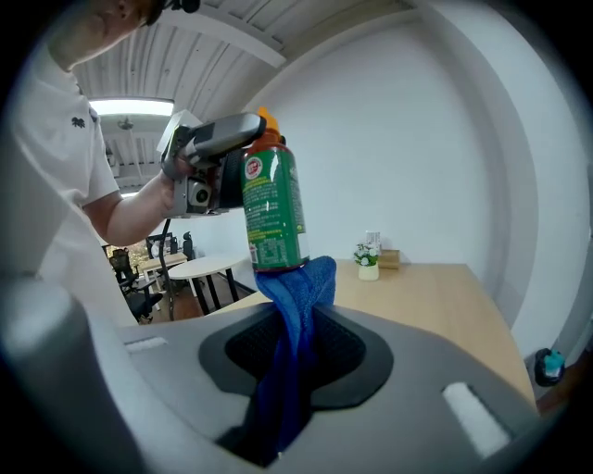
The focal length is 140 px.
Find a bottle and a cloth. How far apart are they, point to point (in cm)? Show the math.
Bottle: at (271, 208), depth: about 10.0 cm
Cloth: at (295, 315), depth: about 9.1 cm
Difference in the image plane: about 7.8 cm
Depth difference = 10.0 - 9.1 = 0.9 cm
Total distance = sqrt(difference in the image plane^2 + depth difference^2) = sqrt(7.8^2 + 0.9^2) = 7.9 cm
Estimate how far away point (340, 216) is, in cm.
96.2
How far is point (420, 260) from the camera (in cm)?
66.7
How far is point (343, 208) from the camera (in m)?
0.939
